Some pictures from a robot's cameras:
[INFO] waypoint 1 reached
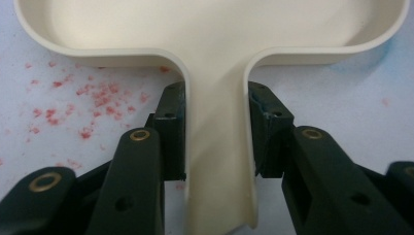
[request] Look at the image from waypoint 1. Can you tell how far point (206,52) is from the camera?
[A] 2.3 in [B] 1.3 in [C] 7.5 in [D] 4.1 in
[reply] D
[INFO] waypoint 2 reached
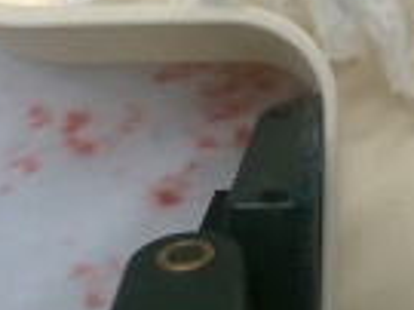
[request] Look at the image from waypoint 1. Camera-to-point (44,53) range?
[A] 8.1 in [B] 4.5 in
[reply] B
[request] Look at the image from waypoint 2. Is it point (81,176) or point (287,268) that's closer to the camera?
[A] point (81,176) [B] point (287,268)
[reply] B
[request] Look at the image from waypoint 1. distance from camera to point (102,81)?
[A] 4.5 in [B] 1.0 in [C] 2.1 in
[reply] A
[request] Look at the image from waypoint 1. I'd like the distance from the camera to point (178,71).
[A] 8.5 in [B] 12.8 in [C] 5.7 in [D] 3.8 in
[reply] D
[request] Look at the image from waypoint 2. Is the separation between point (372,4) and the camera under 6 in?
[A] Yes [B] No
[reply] A
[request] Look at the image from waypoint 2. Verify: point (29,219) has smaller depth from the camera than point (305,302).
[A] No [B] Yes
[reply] A
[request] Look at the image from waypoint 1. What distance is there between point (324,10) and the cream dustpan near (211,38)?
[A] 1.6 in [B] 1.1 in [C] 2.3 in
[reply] C
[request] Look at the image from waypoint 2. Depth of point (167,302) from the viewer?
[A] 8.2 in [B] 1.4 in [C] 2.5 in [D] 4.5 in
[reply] C
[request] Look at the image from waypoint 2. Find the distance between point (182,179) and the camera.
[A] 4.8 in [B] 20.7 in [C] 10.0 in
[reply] A
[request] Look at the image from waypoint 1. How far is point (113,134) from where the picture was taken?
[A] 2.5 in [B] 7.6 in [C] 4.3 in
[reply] C
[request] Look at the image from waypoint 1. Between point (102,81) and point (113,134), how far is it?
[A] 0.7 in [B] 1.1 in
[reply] B
